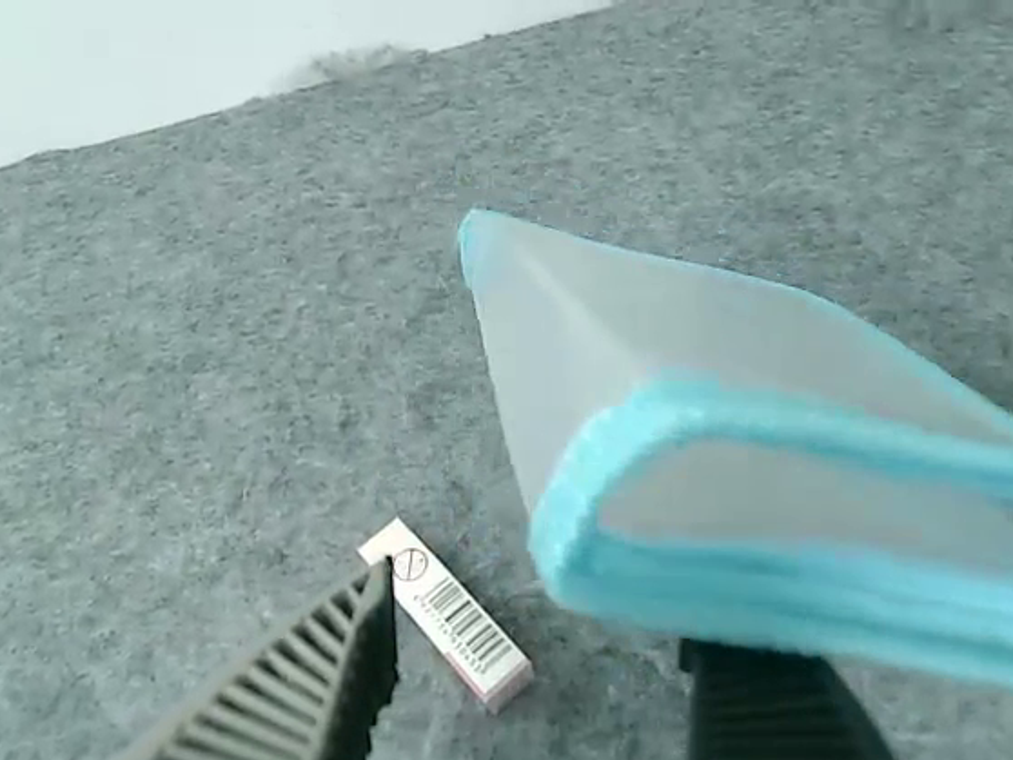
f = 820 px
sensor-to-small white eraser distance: 23 centimetres
